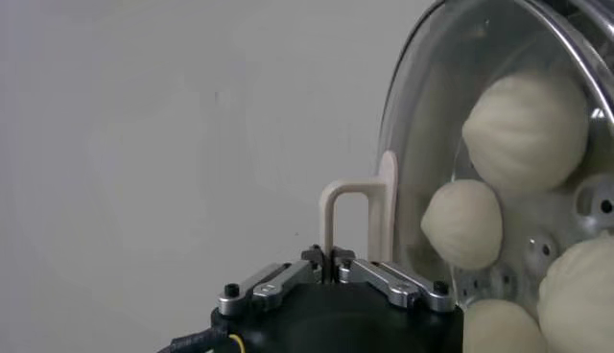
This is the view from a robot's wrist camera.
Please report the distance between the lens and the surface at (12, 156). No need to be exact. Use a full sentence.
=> The surface at (12, 156) has a depth from the camera of 0.52 m.
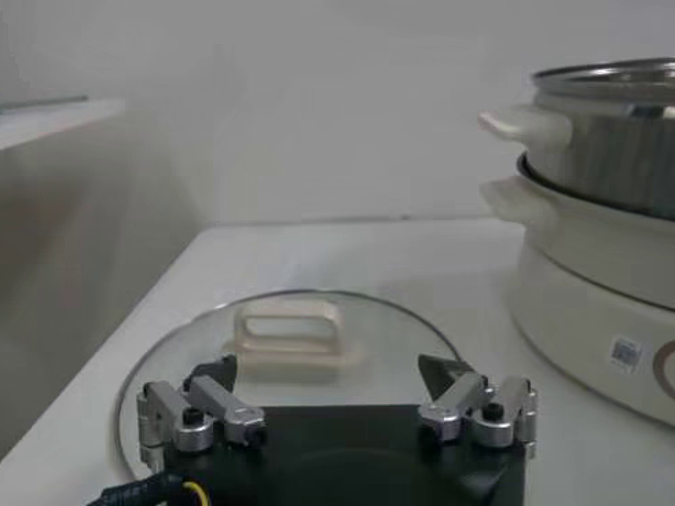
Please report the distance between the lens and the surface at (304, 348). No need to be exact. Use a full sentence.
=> The surface at (304, 348) has a depth from the camera of 0.36 m.
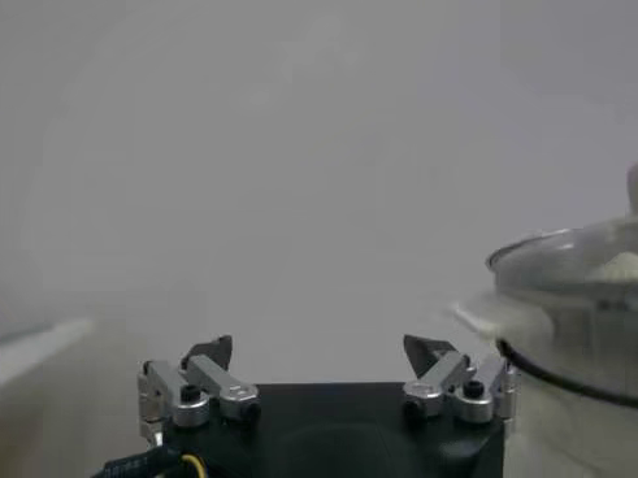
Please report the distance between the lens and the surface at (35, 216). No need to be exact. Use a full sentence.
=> The surface at (35, 216) has a depth from the camera of 0.61 m.
